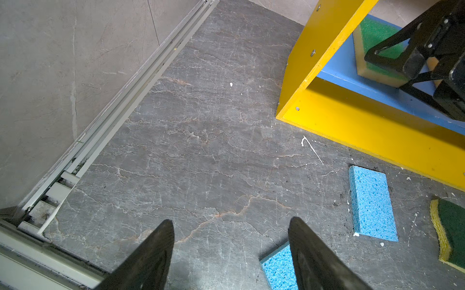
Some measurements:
Which way, left or right, should the robot turn its wrist to bring the yellow bottom board located at (338, 114) to the middle of the picture?
A. right B. left
Answer:
A
Does moving the yellow bottom board located at (338, 114) to the image centre require increasing its x-coordinate?
A. no B. yes
Answer:
A
